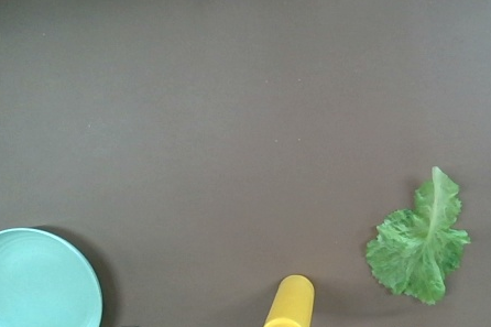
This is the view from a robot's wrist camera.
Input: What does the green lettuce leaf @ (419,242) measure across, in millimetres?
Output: 136
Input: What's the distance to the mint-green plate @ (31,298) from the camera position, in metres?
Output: 0.58
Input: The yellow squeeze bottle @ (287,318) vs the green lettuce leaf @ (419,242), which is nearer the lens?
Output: yellow squeeze bottle
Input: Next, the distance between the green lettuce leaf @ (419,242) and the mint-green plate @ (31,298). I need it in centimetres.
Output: 53
